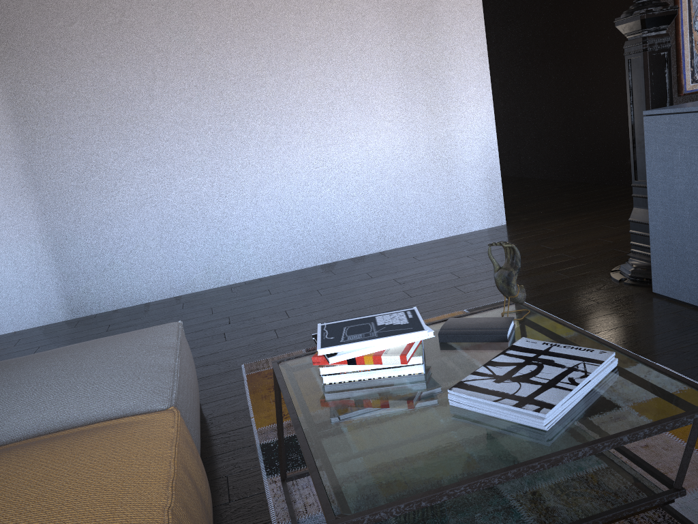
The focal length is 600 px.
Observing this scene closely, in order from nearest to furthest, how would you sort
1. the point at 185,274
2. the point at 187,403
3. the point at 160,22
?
the point at 187,403
the point at 160,22
the point at 185,274

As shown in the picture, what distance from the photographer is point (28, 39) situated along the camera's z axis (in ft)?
12.7

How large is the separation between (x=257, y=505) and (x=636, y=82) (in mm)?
2533

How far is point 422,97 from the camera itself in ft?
14.9

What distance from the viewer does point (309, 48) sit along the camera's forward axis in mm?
4296

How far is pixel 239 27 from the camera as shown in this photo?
164 inches

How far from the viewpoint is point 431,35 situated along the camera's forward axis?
4488mm

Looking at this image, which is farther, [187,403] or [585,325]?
[585,325]

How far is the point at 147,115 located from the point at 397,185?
1867mm

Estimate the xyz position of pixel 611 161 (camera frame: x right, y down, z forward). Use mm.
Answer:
(2524, -1003, 5806)

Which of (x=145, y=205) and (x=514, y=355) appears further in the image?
(x=145, y=205)

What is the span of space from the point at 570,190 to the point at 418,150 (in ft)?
6.98

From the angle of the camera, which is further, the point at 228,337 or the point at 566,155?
the point at 566,155

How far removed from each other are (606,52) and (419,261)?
302 centimetres

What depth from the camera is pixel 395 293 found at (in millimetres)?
3535

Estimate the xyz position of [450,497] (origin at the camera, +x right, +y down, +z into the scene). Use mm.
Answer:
(170, 385, 1009)

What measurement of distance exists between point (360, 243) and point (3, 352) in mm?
2505

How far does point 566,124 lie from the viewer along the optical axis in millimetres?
6375

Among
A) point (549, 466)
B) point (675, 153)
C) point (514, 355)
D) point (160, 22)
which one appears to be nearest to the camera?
point (549, 466)

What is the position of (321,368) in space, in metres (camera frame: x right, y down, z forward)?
(-0.07, 0.25, 1.45)

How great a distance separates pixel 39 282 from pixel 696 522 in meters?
4.05

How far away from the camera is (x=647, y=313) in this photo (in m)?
2.61

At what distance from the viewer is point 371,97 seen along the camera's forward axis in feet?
14.6
